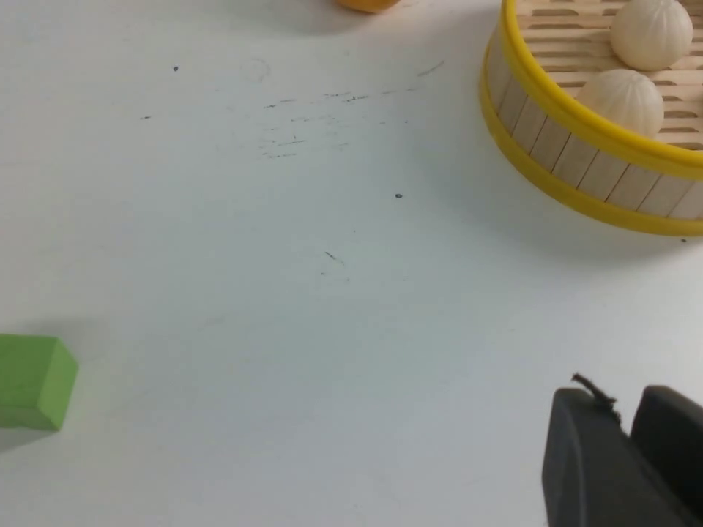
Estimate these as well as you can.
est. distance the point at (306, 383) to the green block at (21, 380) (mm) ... 128
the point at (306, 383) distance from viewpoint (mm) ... 334
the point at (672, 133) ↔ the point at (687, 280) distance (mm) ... 91
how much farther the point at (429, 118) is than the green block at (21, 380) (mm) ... 151
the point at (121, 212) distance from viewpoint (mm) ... 382
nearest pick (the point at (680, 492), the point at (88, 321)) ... point at (680, 492)
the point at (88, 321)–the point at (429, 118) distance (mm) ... 246
